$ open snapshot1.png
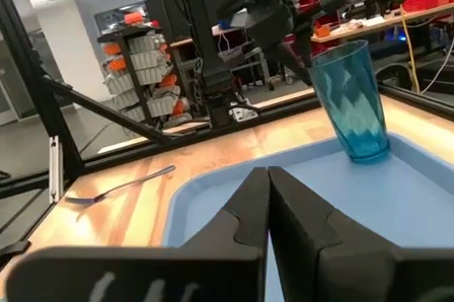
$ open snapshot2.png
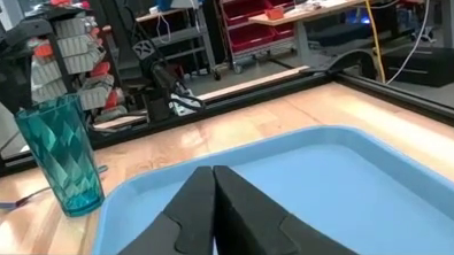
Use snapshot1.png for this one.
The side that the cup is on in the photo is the right.
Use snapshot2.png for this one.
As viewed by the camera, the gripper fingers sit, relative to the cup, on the right.
